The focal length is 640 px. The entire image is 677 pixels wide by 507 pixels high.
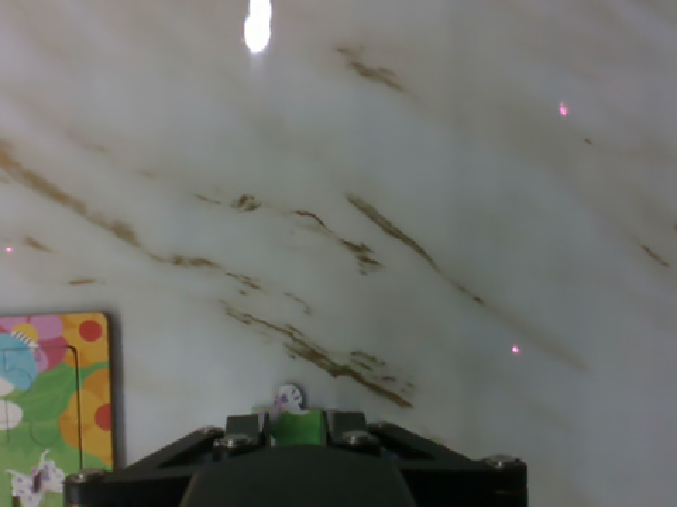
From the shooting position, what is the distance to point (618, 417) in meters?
0.274

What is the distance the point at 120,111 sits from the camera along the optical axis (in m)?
0.264

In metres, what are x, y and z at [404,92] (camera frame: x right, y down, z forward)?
(0.027, -0.068, 0.269)

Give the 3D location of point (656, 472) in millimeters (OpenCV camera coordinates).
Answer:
(132, 91, 274)

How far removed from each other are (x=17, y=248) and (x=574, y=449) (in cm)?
24.8

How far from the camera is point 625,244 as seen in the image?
273mm

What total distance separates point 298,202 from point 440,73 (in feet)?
0.264

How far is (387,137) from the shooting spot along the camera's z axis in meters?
0.269

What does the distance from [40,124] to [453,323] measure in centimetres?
19.3

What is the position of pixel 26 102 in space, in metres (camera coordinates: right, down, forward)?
(-0.131, -0.064, 0.262)

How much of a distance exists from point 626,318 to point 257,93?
0.181 metres

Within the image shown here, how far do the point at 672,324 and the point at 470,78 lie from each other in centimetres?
13.3

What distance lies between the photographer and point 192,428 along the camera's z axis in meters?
0.266

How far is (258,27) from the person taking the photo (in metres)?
0.266

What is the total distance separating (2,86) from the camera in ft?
0.858

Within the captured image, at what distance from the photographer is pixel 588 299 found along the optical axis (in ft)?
0.895

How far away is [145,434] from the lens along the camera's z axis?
10.42 inches

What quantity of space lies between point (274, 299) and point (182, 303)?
0.127 feet
